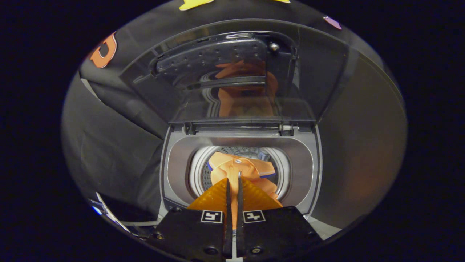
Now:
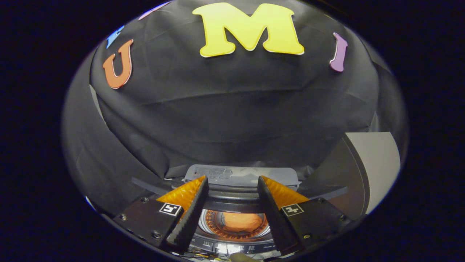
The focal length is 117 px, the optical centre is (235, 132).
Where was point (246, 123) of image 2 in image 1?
hidden
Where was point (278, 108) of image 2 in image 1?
hidden
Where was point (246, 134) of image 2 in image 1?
hidden
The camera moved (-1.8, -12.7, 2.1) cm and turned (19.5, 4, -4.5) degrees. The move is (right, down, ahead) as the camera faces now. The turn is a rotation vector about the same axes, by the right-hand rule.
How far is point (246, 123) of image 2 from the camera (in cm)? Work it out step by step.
Same point in image 1: hidden, so can't triangulate
Depth by eye ≈ 46.1 cm
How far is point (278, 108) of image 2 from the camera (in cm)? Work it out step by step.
Same point in image 1: hidden, so can't triangulate
Depth by eye ≈ 40.8 cm
